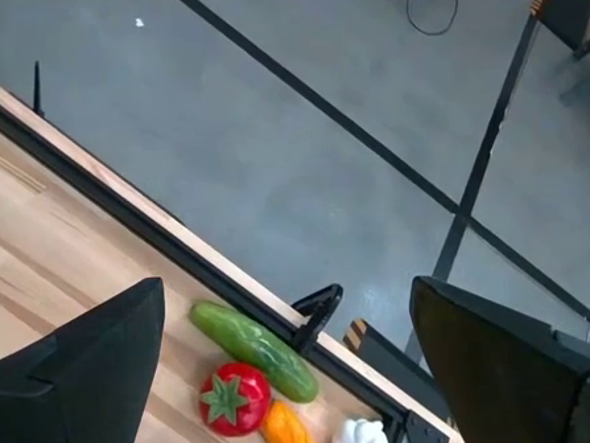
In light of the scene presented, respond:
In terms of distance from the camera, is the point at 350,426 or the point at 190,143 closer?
the point at 350,426

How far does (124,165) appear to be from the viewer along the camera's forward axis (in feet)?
4.644

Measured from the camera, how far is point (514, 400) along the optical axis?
0.246ft

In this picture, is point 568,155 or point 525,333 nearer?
point 525,333

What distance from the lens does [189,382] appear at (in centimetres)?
43.9

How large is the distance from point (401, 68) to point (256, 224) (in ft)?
4.299

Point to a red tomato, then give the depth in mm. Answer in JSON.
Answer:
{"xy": [235, 398], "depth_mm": 391}

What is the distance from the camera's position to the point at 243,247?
1.485 metres

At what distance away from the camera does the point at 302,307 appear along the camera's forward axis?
1.815 ft

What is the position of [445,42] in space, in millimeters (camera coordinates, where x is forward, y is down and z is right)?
(2581, -1041, 871)

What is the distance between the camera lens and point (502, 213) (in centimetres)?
217.2

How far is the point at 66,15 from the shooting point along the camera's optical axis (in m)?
1.547

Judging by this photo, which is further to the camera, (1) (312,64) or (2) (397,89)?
(2) (397,89)

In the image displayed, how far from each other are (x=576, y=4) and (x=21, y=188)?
4315 millimetres

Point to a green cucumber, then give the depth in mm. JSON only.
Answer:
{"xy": [254, 347], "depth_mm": 445}

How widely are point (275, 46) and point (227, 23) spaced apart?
0.776 ft

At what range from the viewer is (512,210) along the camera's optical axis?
221.7 centimetres

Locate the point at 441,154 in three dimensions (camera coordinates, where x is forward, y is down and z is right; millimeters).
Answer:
(2158, -328, 707)

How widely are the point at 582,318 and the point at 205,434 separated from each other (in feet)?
7.291

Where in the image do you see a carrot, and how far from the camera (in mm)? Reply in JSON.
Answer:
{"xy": [285, 430], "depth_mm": 433}
